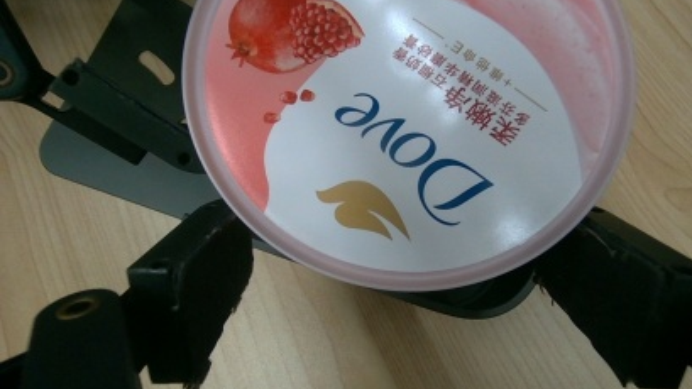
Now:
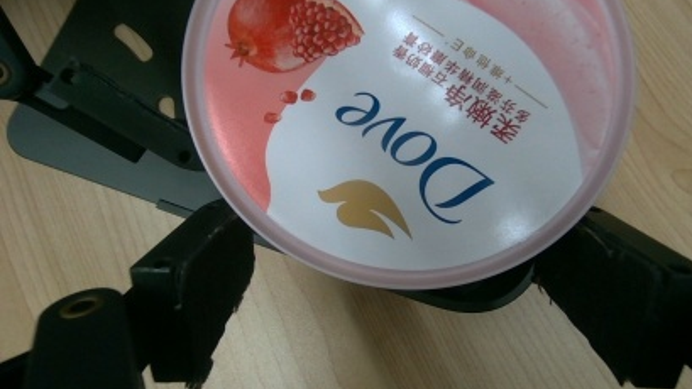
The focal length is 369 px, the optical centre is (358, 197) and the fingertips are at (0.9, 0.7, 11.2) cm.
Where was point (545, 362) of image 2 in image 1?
[544, 374]
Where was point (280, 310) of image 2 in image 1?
[289, 320]
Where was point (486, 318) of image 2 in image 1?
[486, 327]
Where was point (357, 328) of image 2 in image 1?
[363, 337]
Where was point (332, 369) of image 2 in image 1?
[339, 378]
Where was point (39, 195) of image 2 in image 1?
[66, 210]
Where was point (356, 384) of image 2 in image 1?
out of view
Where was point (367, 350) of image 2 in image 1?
[372, 360]
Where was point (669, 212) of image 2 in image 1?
[662, 229]
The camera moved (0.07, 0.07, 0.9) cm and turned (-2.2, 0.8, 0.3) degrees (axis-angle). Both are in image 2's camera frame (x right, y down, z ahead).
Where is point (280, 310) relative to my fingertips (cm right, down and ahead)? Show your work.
In image 1: (289, 320)
Lens distortion: small
Without the rotation = (289, 320) rotated by (2.2, -0.8, -0.3) degrees = (285, 305)
Shift in x = 285 - 280 = 5 px, too small to triangulate
Depth ≈ 14.9 cm
Right of the camera = (x - centre x) × depth / focal length = (280 - 358) × 14.9 / 369 = -3.1 cm
Down from the camera = (y - centre y) × depth / focal length = (310 - 197) × 14.9 / 369 = 4.6 cm
Offset = (right, down, depth) - fingertips = (-3.1, 4.6, 14.9) - (0.9, 0.7, 11.2) = (-4.0, 3.9, 3.7) cm
Between the fingers? no
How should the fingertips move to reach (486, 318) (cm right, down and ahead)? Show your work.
In image 1: (486, 327)
Lens distortion: small
Without the rotation = (486, 327) rotated by (2.2, -0.8, -0.3) degrees = (479, 310)
Shift in y = 310 - 318 = -8 px, too small to triangulate
Depth ≈ 14.9 cm
Right of the camera = (x - centre x) × depth / focal length = (486 - 358) × 14.9 / 369 = 5.2 cm
Down from the camera = (y - centre y) × depth / focal length = (318 - 197) × 14.9 / 369 = 4.9 cm
Offset = (right, down, depth) - fingertips = (5.2, 4.9, 14.9) - (0.9, 0.7, 11.2) = (4.3, 4.2, 3.7) cm
Between the fingers? no
